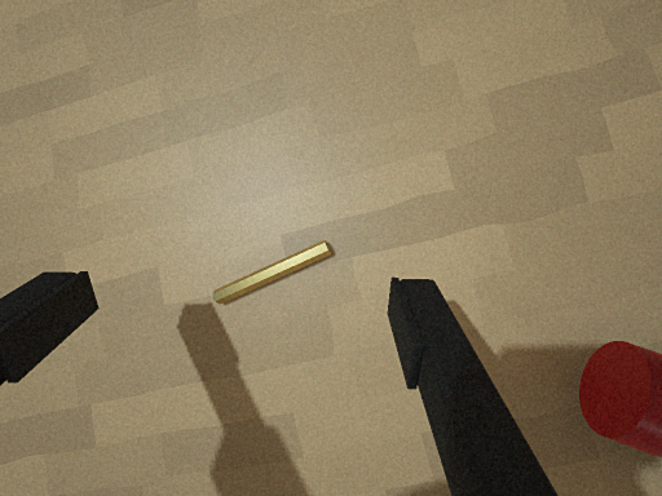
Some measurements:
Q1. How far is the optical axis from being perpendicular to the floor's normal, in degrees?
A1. 80

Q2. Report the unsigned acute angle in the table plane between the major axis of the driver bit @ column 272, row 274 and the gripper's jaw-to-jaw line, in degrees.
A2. 25

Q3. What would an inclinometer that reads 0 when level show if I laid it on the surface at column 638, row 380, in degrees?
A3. 90

